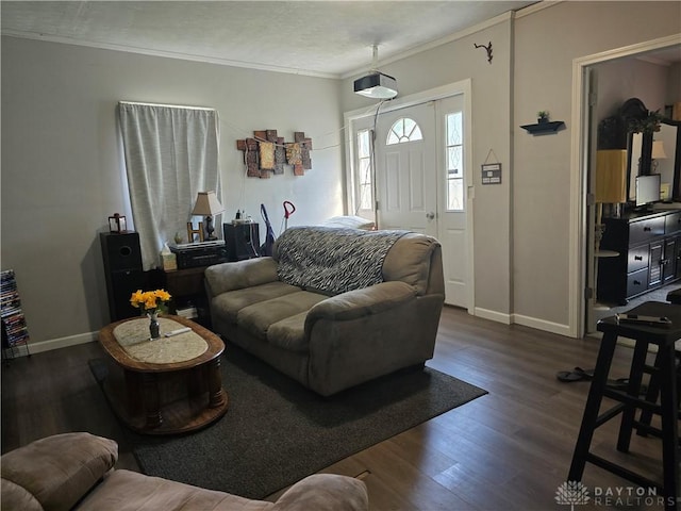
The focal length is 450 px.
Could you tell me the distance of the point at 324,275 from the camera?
3.55m

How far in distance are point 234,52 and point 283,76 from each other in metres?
0.77

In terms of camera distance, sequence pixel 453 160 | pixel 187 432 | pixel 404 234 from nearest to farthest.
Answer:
pixel 187 432
pixel 404 234
pixel 453 160

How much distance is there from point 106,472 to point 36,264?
10.0 feet

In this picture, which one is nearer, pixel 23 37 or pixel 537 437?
pixel 537 437

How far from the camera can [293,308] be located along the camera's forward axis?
316cm

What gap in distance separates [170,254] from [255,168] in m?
1.39

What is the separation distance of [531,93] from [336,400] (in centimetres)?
281

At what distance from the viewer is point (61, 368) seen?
3.43 m

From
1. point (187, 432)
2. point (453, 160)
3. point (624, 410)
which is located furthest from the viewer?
point (453, 160)

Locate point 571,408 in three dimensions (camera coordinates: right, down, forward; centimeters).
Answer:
(128, 84, 249)

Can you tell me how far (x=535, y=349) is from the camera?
3.35 metres

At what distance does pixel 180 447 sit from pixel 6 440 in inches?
39.1

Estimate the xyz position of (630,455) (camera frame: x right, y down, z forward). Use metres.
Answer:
(1.32, 0.91, 2.06)

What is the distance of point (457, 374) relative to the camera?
119 inches

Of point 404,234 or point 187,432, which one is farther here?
point 404,234

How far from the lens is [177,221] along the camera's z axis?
4.37 m

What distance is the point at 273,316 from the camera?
3027mm

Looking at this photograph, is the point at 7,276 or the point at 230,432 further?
the point at 7,276

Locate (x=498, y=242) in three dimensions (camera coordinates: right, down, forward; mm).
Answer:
(1392, -117, 3977)

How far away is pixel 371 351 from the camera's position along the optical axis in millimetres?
2719

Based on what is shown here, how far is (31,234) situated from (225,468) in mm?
2829

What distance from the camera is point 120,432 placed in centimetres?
248
